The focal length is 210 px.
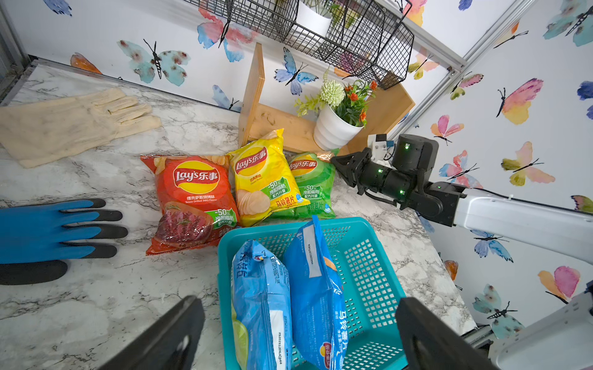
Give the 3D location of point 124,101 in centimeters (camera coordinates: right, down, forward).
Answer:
(-41.0, -19.1, 48.6)

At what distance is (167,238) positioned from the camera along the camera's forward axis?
1.115ft

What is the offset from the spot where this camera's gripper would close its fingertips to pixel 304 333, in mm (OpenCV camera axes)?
(5, 109, 149)

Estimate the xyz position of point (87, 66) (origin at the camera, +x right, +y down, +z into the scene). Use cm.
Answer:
(-52.0, -28.2, 50.8)

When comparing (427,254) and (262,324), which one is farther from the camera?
(427,254)

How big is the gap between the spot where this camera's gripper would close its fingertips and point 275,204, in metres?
0.322

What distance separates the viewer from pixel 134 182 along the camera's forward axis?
414 millimetres

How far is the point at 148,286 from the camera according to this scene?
0.339 m

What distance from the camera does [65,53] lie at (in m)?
0.483

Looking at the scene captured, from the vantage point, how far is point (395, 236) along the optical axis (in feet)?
2.238

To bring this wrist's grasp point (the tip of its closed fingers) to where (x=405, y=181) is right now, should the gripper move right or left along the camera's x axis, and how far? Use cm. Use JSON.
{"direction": "right", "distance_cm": 19.8}

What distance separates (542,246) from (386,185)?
21.5cm

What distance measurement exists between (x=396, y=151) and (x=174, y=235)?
16.21 inches

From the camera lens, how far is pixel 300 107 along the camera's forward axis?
0.534m

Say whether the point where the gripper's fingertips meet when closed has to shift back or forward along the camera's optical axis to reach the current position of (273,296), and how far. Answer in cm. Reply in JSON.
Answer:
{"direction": "forward", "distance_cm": 13.8}

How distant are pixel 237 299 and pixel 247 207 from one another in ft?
0.734

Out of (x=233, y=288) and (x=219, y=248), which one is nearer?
(x=233, y=288)

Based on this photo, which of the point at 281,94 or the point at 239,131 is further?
the point at 281,94

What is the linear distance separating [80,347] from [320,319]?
32.4 cm

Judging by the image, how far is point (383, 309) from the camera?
17.73 inches

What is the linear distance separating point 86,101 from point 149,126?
121 mm

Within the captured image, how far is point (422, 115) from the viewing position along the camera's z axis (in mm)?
903

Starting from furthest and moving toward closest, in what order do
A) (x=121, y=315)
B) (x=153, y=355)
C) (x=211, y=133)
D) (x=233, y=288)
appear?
(x=211, y=133), (x=121, y=315), (x=233, y=288), (x=153, y=355)

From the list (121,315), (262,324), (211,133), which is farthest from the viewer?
(211,133)

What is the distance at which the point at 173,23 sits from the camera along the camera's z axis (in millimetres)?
486

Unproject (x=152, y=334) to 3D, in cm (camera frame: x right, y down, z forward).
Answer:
(-4.9, 4.6, 7.0)

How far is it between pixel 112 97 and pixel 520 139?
1121 millimetres
